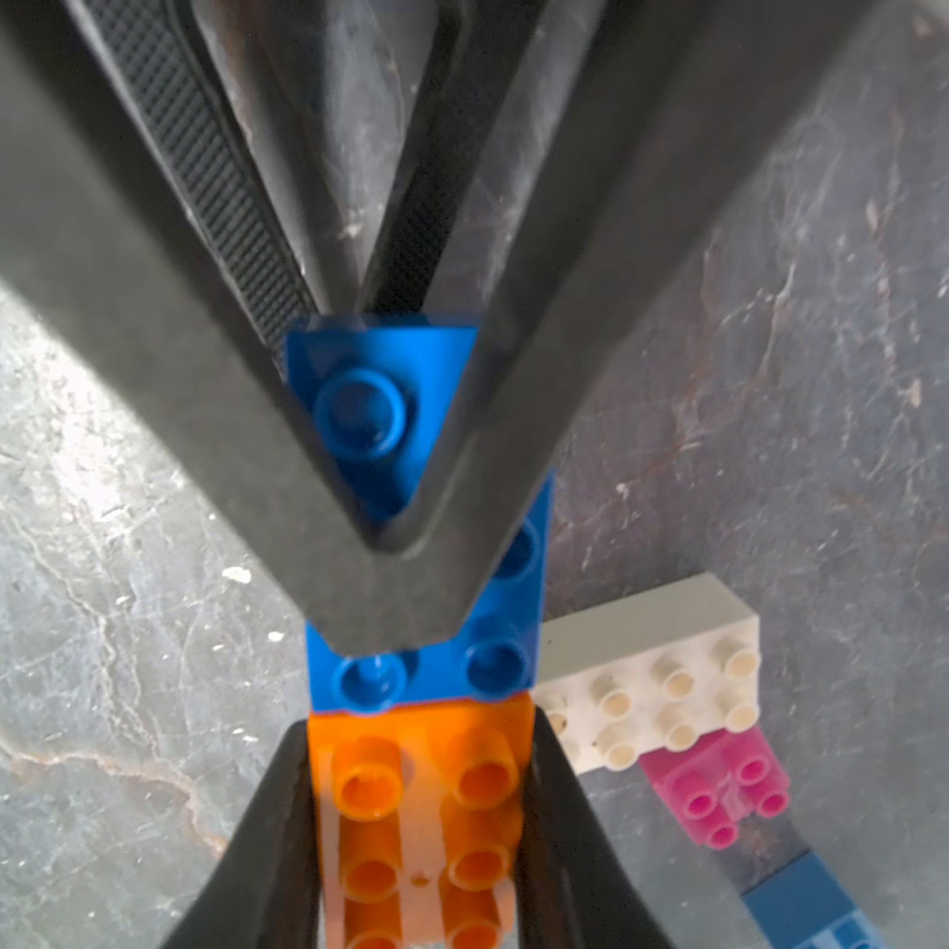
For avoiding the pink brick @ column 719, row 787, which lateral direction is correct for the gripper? left
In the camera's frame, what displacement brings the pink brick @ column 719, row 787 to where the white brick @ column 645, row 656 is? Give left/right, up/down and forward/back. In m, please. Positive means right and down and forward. -0.025, -0.036, -0.013
